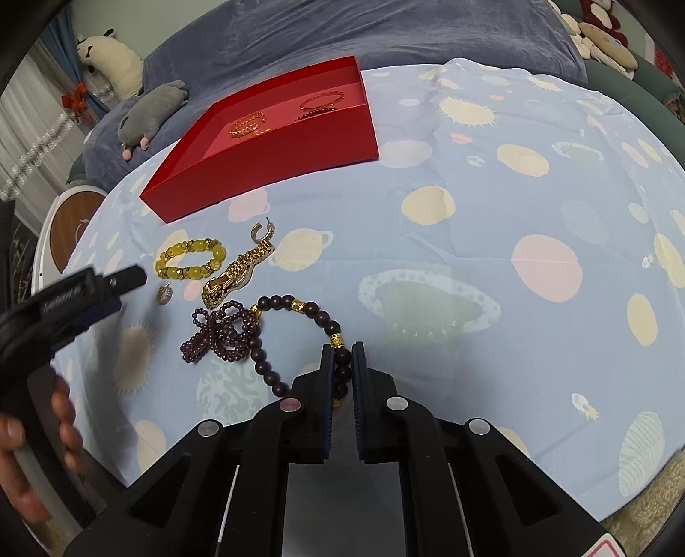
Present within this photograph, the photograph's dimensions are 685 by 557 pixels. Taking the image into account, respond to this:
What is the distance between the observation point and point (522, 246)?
0.127m

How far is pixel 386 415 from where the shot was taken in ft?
0.232

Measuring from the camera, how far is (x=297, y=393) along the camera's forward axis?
0.276 ft

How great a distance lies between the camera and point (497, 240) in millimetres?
134

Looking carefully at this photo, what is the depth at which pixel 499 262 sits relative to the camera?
0.417 ft

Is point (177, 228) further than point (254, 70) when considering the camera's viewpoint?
No

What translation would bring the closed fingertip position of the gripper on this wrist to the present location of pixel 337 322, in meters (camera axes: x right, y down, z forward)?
(-0.004, -0.019, 0.006)

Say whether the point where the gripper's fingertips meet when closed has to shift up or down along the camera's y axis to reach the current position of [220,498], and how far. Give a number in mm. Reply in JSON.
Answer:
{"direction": "down", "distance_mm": 18}

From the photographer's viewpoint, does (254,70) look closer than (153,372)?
No

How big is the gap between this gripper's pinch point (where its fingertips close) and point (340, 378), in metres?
0.011

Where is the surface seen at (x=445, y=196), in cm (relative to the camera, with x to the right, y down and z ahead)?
(6.7, -6.0, 15.8)

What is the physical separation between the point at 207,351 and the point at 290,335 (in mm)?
59

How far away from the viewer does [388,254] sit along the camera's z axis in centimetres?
14.8

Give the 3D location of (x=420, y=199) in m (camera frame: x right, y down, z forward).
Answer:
(0.050, -0.058, 0.162)

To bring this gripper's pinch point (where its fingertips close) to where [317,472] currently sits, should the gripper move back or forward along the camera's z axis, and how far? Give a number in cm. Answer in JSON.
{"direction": "back", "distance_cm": 2.8}

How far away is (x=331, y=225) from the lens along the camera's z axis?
0.559ft

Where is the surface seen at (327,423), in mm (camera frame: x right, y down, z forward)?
(-5, 39, 71)

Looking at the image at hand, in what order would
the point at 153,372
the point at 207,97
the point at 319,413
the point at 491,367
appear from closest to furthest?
the point at 319,413
the point at 491,367
the point at 153,372
the point at 207,97

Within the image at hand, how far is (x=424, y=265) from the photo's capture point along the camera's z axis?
13.9 centimetres

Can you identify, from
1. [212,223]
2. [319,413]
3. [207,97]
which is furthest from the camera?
[207,97]

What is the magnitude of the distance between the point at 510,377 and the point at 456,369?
2.8 cm

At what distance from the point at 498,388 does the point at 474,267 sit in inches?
2.55

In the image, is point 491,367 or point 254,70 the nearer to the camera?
point 491,367

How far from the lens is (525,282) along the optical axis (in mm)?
118

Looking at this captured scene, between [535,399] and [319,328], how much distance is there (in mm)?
115

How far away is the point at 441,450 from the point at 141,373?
0.694 ft
